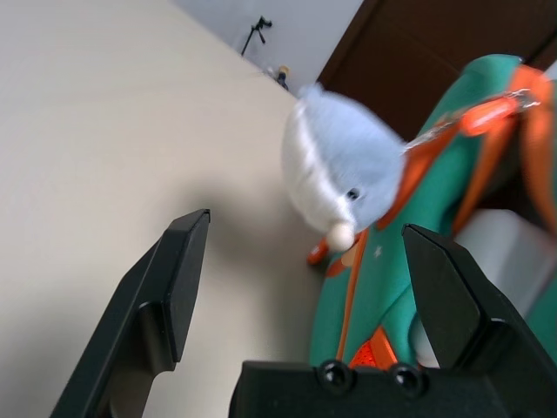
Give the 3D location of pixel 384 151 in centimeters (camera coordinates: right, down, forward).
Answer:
(6.1, -3.4, 19.9)

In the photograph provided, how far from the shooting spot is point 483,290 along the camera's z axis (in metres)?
0.085

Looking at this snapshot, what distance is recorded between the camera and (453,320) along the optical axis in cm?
8.9

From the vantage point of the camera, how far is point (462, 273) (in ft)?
0.295

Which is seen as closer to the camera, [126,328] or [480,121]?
[126,328]

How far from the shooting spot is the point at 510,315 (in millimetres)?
77

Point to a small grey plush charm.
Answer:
[335,175]

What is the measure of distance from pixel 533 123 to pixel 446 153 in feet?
0.130

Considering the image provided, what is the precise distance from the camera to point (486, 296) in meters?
0.083

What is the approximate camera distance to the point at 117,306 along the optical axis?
2.92 inches

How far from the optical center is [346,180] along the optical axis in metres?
0.198

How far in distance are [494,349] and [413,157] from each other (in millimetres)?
140

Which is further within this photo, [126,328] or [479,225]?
[479,225]

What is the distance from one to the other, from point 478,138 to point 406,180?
1.67 inches

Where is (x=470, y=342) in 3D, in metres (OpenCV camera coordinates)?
(0.046, 0.032, 0.082)

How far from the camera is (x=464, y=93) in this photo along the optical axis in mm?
219

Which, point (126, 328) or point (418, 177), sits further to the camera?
point (418, 177)
